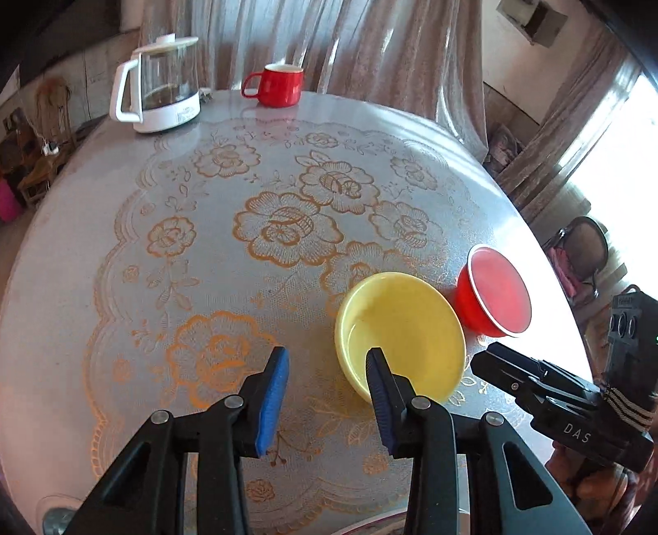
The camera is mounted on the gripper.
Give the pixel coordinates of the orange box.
I can't answer that: there isn't an orange box in the photo.

I'm trying to figure out if the point at (x=436, y=446) or the table at (x=123, y=288) is closer to the camera. Which?
the point at (x=436, y=446)

Could you check if the red mug is closer to the camera than 20cm? True or false?
false

Give a pixel on a red bowl, and its distance along the optical axis in centimetres.
(x=496, y=294), 27.0cm

